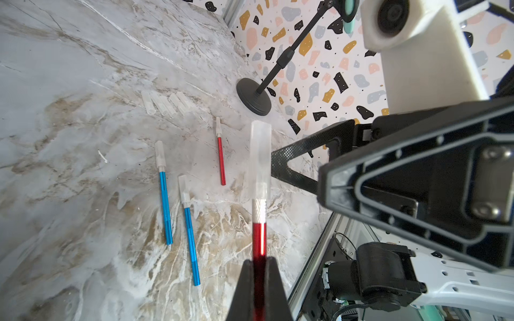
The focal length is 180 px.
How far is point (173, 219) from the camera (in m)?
0.248
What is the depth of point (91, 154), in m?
0.223
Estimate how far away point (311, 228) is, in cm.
42.4
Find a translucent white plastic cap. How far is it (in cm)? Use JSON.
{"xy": [259, 171], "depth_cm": 9.7}
